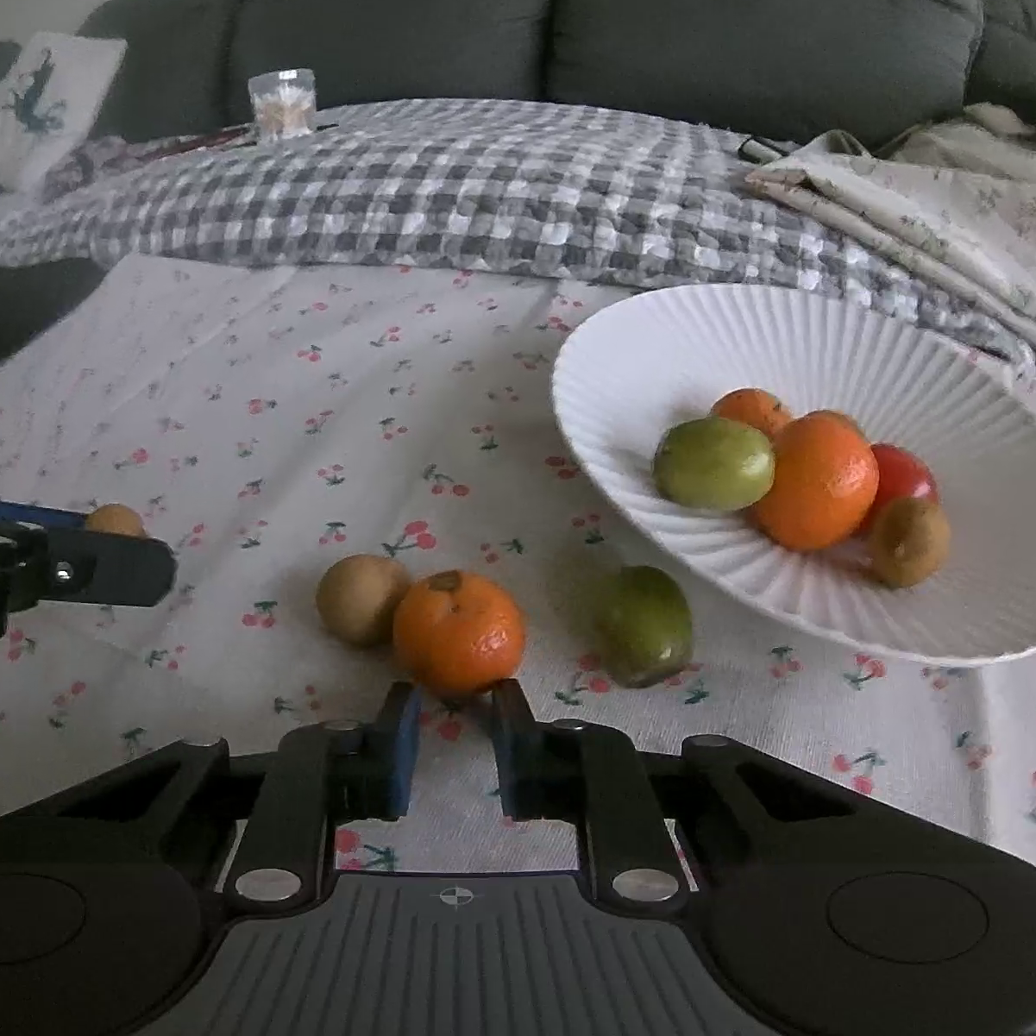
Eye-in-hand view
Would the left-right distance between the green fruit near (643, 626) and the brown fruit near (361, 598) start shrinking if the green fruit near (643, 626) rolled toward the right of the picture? No
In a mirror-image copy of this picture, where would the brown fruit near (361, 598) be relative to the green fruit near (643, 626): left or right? Right
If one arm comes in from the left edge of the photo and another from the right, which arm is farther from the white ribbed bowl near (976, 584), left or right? Left
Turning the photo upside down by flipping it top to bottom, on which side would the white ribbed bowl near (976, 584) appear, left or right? Right
